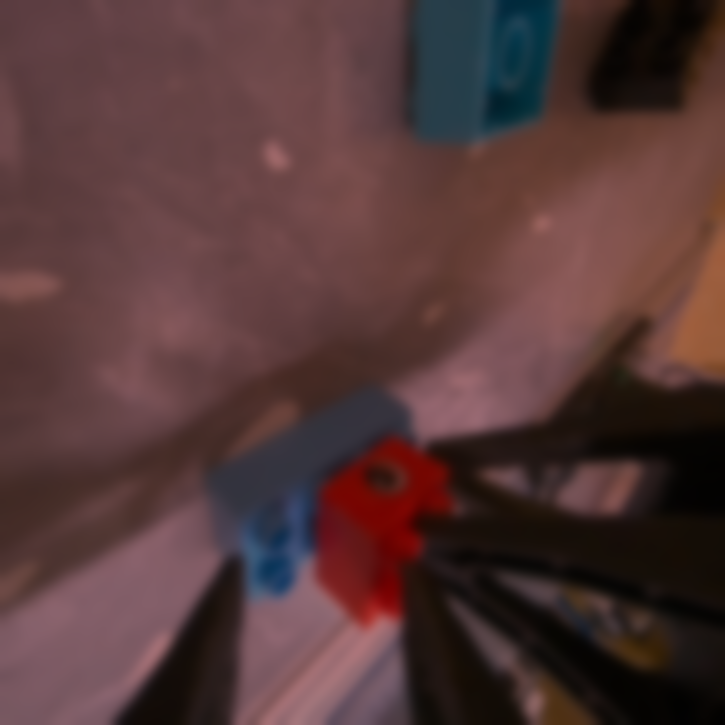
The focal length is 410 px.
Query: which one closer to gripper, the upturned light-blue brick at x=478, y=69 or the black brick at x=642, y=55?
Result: The upturned light-blue brick
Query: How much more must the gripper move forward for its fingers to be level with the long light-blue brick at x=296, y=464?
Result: 22 millimetres
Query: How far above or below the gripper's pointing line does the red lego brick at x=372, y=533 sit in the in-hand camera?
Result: Up by 10 millimetres
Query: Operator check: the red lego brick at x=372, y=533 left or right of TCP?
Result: Right
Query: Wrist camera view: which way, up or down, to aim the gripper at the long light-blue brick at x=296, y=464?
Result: Up
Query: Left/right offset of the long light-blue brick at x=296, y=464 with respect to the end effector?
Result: Left by 5 millimetres
